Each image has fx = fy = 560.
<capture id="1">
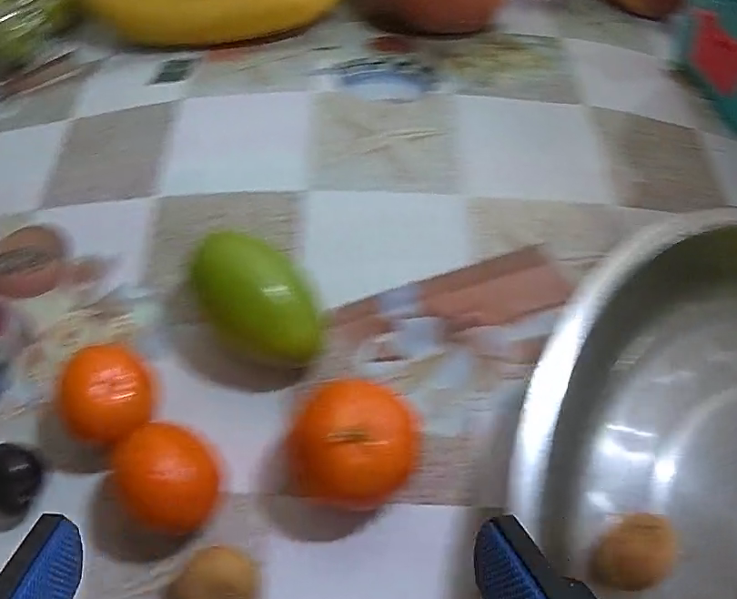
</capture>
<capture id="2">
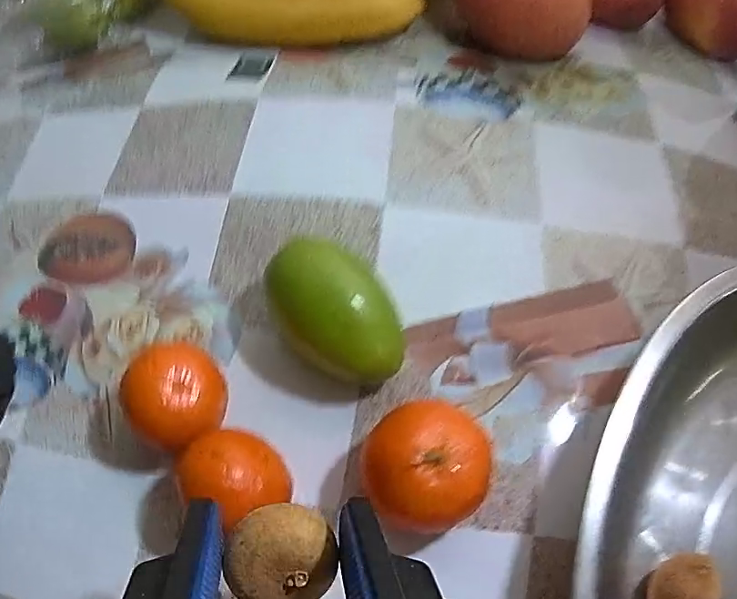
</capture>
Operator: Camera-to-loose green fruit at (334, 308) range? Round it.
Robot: It's roughly 17 cm from the lens.
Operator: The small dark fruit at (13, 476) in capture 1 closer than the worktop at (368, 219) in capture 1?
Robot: yes
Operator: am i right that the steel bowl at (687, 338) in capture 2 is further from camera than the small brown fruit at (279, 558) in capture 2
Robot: yes
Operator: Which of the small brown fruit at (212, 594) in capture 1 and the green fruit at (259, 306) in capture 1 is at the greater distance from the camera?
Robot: The green fruit is the farther one.
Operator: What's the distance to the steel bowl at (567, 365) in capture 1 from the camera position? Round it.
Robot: Roughly 16 cm from the viewpoint.
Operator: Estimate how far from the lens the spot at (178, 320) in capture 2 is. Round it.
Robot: Somewhere near 21 cm.
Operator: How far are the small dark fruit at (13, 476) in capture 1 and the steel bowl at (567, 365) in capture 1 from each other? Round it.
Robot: About 19 cm, straight-line.
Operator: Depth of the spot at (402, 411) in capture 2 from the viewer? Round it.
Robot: Maybe 16 cm.
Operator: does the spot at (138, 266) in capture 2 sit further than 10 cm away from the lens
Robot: yes
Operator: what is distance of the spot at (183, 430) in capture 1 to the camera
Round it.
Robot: Roughly 16 cm from the viewpoint.
